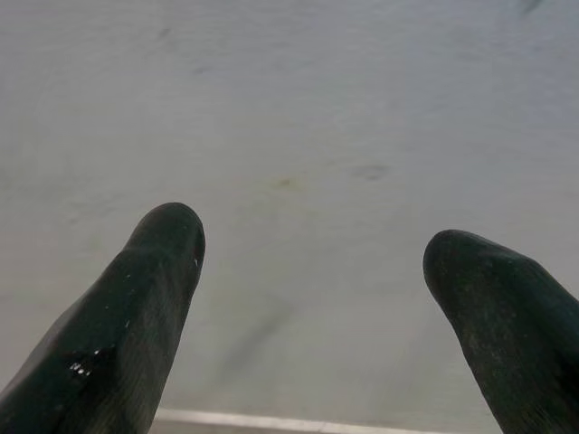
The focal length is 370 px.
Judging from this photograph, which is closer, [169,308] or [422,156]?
[169,308]

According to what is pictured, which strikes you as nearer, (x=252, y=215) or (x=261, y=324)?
(x=252, y=215)

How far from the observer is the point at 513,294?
0.225ft

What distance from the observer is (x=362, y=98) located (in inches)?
10.19

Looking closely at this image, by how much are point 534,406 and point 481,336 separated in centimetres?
1.6

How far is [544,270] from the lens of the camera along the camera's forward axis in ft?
0.238

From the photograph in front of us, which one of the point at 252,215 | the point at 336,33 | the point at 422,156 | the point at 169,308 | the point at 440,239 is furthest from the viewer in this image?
the point at 252,215

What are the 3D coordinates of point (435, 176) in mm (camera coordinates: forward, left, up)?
(297, -118, 33)

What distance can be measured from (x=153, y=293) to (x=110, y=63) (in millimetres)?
240

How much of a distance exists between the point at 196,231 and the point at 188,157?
0.699 feet

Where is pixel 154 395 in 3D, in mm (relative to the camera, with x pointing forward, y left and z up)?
(72, 27, -35)

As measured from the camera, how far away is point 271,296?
0.412 meters

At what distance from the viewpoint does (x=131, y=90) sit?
0.262 metres

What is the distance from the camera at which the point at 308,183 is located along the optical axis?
12.13 inches

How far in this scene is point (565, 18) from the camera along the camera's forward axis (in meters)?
0.223

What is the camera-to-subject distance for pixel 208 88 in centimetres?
25.9

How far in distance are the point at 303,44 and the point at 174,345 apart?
21.4cm

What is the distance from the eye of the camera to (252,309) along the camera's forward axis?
43.3 centimetres

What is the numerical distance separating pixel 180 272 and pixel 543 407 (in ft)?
0.240

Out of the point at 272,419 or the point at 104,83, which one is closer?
the point at 104,83

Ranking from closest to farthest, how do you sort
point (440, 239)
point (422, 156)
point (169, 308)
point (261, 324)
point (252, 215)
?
point (169, 308), point (440, 239), point (422, 156), point (252, 215), point (261, 324)

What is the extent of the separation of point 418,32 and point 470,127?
8.2 cm

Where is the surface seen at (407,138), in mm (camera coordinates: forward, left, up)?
(277, -89, 60)
